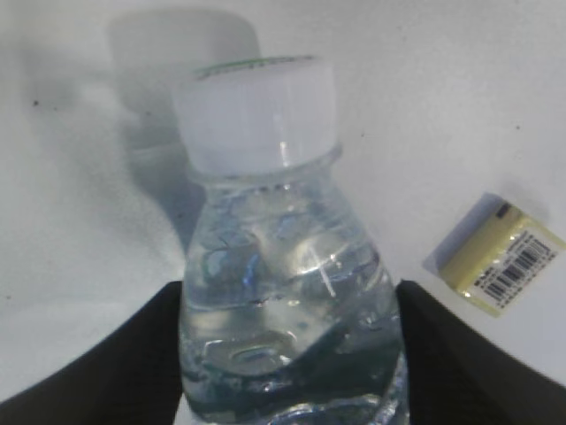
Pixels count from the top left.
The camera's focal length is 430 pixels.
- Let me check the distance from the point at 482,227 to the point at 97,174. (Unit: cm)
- 11.5 centimetres.
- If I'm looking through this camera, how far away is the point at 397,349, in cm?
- 11.2 centimetres.
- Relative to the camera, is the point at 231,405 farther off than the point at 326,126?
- No.
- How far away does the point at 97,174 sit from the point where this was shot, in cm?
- 12.0 centimetres.
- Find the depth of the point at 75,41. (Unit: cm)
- 10.6 centimetres.
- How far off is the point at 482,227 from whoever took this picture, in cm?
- 13.7 centimetres.
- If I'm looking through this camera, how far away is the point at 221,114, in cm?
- 11.4 centimetres.
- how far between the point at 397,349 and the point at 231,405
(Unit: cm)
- 4.4 centimetres.
